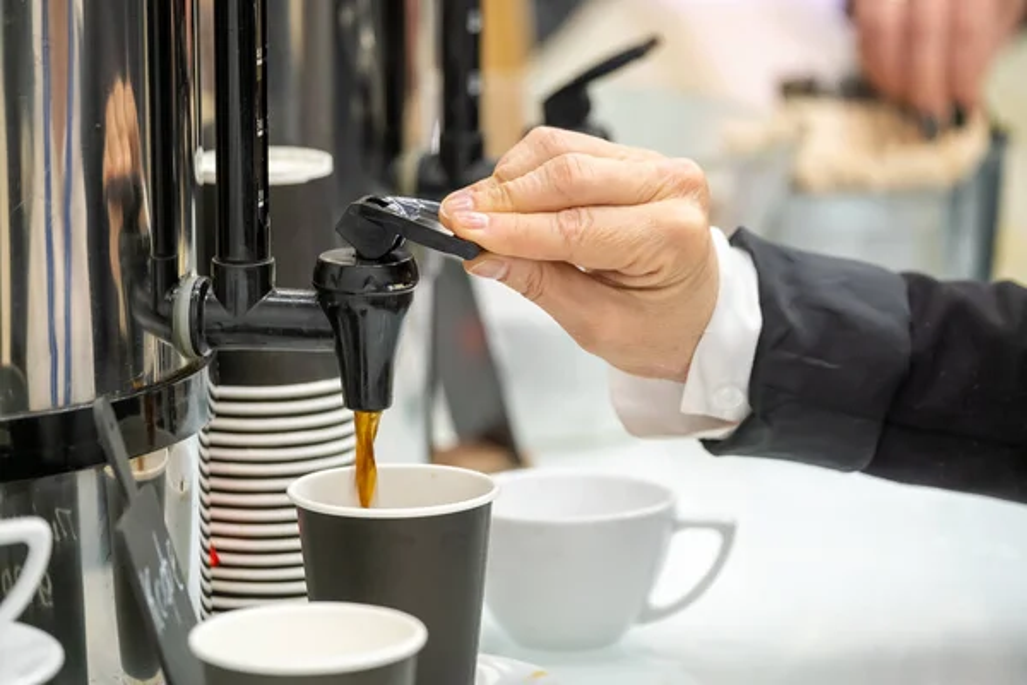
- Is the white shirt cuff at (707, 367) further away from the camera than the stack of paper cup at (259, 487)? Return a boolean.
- true
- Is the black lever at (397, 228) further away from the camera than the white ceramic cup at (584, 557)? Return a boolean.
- false
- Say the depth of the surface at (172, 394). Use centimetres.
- Close to 86 cm.
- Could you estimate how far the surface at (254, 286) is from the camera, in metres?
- Looks like 0.87 m.
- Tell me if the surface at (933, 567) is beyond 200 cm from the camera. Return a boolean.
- false
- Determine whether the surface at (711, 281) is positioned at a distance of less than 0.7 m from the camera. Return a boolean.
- false
